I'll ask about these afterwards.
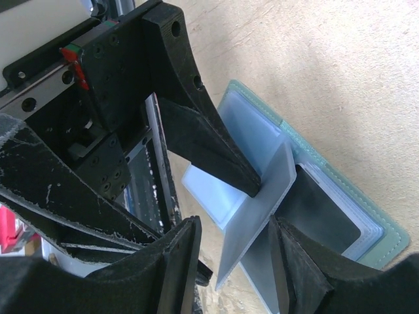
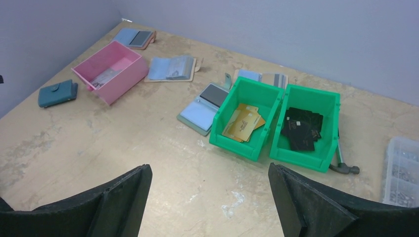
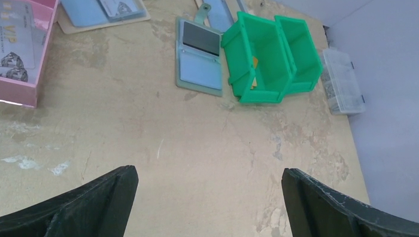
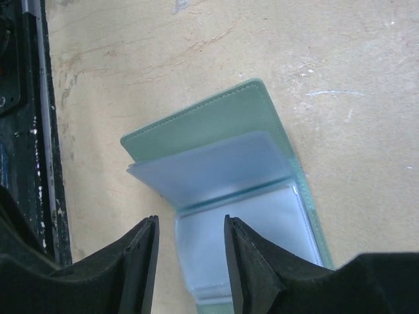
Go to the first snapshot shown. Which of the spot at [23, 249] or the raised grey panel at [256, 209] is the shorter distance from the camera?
I'd say the raised grey panel at [256, 209].

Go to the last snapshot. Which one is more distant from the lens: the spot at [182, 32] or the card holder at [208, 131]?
I'd go with the spot at [182, 32].

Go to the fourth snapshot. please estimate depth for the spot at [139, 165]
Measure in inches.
Somewhere near 7.6 inches.

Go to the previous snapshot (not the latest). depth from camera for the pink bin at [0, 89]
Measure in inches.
About 12.1 inches.

